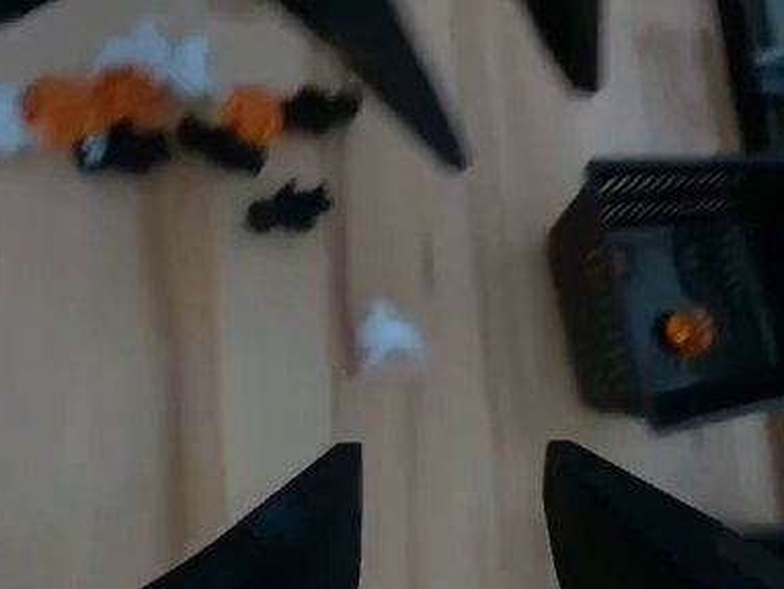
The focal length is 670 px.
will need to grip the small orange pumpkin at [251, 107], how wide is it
About 0.024 m, judging by the image.
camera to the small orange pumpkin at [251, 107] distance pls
It's about 0.263 m away.
